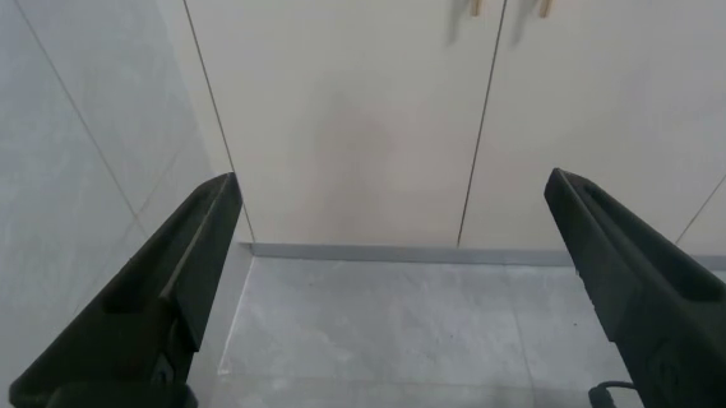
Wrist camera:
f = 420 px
Q: Depth check: which is nearer the camera, the surface at [325, 364] or the double cabinet doors at [507, 109]? Tell me briefly.
A: The nearer one is the double cabinet doors at [507, 109].
Q: How far is the surface at [675, 223] from where the picture was taken? Tell me briefly.
A: About 26.0 inches from the camera.
Q: Estimate the camera's range to the surface at [384, 138]. Tell me briefly.
A: Looks like 22.5 inches.
Q: Depth of the surface at [494, 186] from the viewer? Tell me briefly.
A: The surface at [494, 186] sits about 24.3 inches away.
Q: I'm trying to figure out if the surface at [660, 114] or the surface at [377, 347] is closer to the camera. Which? Tell me briefly.
A: The nearer one is the surface at [660, 114].
Q: depth of the surface at [680, 162]
Tell me briefly.
A: I'd say 22.9 inches.
